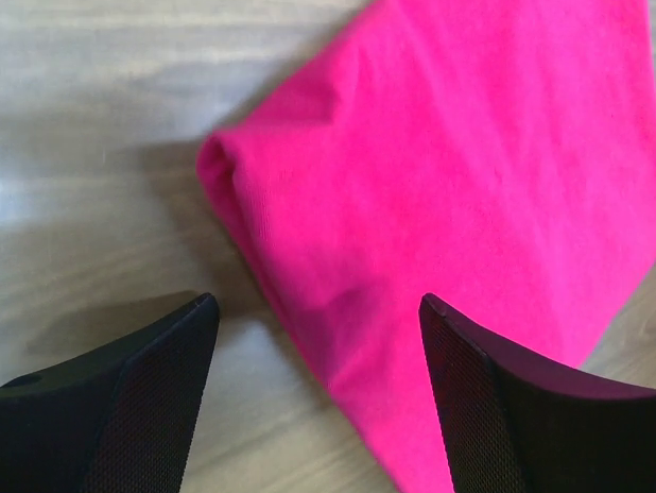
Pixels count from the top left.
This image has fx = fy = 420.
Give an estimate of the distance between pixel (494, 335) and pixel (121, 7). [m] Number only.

0.143

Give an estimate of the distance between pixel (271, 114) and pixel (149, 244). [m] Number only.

0.062

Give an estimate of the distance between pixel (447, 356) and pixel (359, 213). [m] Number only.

0.073

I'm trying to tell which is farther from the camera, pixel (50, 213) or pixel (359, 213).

pixel (359, 213)

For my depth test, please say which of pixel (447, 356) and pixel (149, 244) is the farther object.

pixel (149, 244)

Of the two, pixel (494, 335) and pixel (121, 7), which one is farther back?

pixel (121, 7)

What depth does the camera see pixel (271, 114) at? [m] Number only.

0.149

